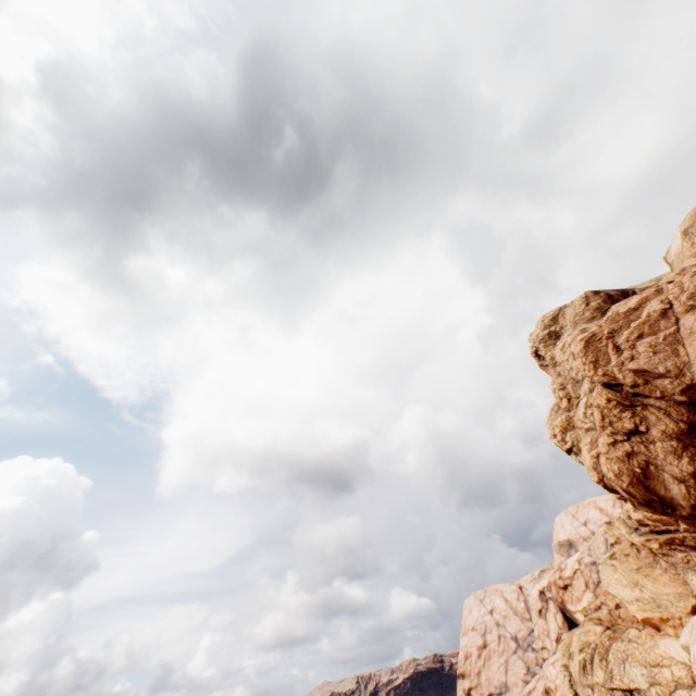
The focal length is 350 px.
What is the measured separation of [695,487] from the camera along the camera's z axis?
57.4ft

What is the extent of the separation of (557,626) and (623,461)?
87287mm

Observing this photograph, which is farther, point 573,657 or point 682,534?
point 573,657

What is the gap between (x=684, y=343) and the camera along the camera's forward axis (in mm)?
17609

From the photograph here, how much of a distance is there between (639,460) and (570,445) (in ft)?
19.9

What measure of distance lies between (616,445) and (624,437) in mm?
675

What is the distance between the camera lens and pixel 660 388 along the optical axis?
18.2m

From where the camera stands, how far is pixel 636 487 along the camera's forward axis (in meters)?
19.8

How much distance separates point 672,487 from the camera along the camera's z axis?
18406 mm

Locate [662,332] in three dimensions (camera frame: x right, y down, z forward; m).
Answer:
(16.88, -0.85, 18.66)

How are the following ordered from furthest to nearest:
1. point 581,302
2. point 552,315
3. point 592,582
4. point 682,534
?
point 592,582 > point 682,534 > point 552,315 > point 581,302

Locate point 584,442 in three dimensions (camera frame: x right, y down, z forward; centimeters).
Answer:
(1599, 636, 2353)

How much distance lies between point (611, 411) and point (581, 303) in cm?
1573

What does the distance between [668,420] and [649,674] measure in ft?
206

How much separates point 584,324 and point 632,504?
16.6 m

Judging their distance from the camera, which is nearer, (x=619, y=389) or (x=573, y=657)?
(x=619, y=389)

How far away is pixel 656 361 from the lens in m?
18.4

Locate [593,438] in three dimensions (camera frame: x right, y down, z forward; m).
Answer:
(16.02, 5.93, 22.73)

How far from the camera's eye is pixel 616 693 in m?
53.9

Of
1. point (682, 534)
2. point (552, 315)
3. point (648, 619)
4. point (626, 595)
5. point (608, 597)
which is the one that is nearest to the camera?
point (552, 315)

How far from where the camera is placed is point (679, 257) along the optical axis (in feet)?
91.3

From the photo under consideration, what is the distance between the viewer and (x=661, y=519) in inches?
1955

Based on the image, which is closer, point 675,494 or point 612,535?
point 675,494
